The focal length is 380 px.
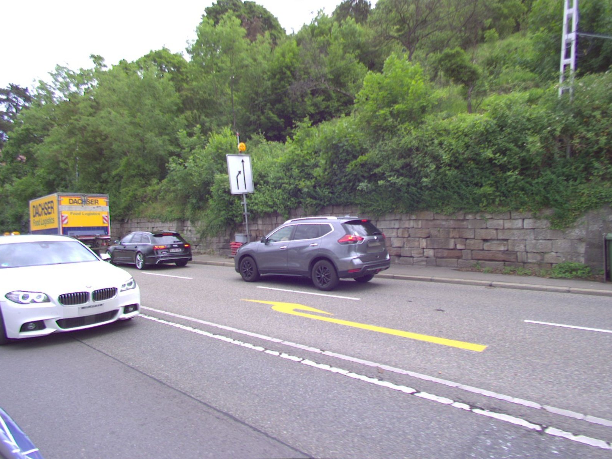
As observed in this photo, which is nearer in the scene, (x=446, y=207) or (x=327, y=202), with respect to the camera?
(x=446, y=207)

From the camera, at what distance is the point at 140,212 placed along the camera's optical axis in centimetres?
2387

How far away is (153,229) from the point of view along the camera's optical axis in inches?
891

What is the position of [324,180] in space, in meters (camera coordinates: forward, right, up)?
(13.77, 0.67, 1.70)

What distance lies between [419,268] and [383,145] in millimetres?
4055

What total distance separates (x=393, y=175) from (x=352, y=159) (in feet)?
5.29

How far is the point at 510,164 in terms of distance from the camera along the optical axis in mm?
10208

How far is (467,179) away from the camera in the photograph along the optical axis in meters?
10.9

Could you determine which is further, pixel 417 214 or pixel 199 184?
pixel 199 184

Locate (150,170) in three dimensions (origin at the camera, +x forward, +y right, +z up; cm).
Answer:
(2454, -1005, 371)

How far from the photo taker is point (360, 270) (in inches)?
326

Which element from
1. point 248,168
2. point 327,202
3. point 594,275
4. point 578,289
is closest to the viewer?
point 578,289

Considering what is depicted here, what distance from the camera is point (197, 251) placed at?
19.8 metres

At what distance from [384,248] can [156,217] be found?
56.3 feet

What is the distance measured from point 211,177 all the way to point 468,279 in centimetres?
1322

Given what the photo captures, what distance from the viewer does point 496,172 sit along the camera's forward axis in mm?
10513

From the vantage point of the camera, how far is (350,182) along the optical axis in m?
13.7

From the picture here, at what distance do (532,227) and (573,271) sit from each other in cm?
135

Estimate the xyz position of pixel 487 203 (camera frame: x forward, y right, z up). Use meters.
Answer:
(10.23, 4.85, 0.68)

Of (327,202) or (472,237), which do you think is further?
(327,202)

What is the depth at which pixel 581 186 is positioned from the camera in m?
9.22

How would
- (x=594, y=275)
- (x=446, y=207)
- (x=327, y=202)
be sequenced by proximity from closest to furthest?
(x=594, y=275), (x=446, y=207), (x=327, y=202)

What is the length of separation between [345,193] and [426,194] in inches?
111
